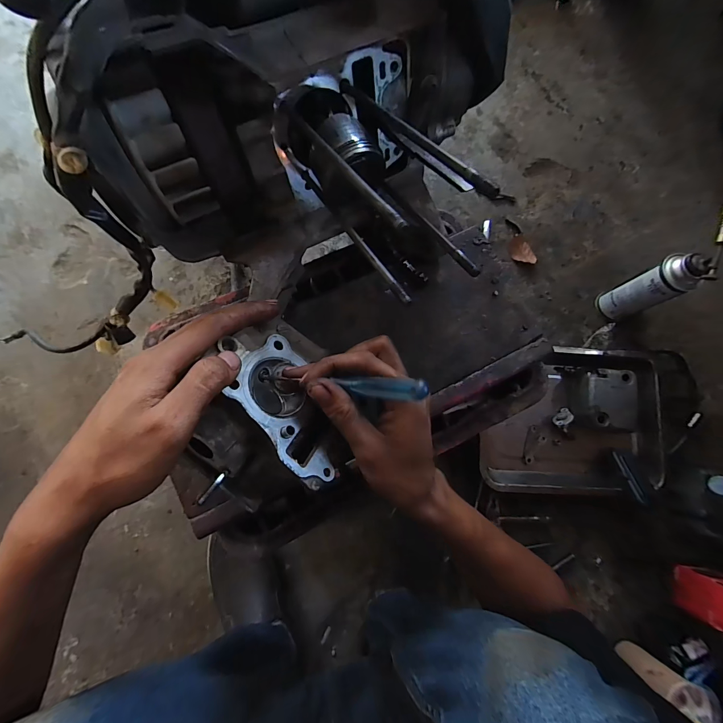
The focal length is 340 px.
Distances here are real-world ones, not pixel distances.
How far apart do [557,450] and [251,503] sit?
1.956ft

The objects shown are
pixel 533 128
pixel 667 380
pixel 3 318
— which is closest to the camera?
pixel 3 318

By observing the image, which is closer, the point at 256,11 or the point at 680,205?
the point at 256,11

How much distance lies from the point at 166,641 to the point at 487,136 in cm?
116.4

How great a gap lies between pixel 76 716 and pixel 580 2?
56.14 inches

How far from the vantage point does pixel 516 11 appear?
81.7cm

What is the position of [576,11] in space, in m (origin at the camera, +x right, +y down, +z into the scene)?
(0.521, -0.850, 0.813)

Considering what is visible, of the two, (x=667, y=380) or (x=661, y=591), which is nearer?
(x=661, y=591)

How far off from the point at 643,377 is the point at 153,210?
0.81m

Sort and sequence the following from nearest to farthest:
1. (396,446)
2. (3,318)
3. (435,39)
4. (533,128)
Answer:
1. (396,446)
2. (435,39)
3. (3,318)
4. (533,128)

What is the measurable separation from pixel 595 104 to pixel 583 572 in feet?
3.38

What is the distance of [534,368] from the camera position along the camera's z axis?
396mm

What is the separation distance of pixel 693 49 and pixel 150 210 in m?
1.38

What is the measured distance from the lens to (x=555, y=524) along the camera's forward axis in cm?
62.7

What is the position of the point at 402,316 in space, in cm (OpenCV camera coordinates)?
(4.6, -5.1, 38.1)

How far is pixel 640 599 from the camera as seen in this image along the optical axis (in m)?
0.61

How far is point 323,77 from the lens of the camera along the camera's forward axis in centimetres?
24.8

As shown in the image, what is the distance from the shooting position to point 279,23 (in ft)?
0.81

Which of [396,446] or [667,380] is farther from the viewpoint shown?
[667,380]

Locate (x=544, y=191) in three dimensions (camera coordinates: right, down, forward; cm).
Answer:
(41.8, -38.9, 76.8)

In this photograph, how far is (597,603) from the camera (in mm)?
614

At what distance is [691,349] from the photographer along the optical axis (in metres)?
0.71

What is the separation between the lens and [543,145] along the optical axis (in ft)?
2.56
